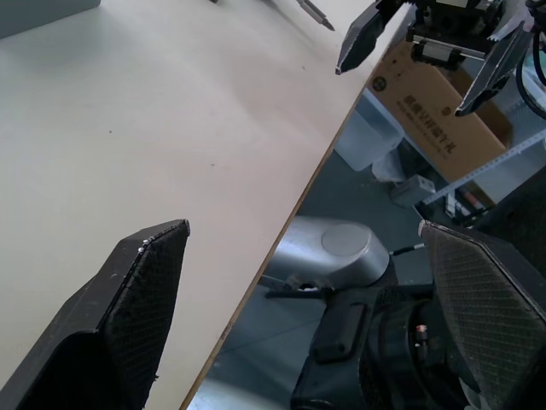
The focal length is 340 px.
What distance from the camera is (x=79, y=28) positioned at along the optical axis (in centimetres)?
19.4

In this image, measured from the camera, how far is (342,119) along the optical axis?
309 millimetres

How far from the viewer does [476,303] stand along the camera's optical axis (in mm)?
75

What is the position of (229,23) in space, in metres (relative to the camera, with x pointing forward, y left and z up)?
(0.284, 0.037, 0.154)

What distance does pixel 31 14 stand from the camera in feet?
0.547

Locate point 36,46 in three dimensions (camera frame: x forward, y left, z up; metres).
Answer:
(0.172, 0.124, 0.082)

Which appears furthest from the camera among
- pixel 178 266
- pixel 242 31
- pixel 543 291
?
pixel 242 31

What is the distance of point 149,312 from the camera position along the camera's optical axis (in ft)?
0.237

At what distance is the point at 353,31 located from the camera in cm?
22.3

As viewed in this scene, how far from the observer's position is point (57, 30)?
18.4 cm

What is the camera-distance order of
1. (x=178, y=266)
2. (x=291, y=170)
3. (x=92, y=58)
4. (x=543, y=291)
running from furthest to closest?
(x=291, y=170) > (x=92, y=58) > (x=178, y=266) > (x=543, y=291)

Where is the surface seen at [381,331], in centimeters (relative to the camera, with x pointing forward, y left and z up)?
(26.7, -8.7, -10.2)

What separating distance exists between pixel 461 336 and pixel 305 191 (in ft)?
0.542

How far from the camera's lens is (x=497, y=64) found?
20.2 centimetres

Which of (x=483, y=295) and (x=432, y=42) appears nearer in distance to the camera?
(x=483, y=295)

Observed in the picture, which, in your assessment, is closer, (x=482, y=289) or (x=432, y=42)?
(x=482, y=289)

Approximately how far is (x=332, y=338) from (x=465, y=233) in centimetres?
23.0

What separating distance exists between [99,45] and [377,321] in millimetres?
282

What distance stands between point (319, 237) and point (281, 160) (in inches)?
7.86

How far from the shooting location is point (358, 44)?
0.228m

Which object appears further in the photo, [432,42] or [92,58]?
[432,42]

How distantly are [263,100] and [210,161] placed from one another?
0.276 feet

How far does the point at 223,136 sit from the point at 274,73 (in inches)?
3.92
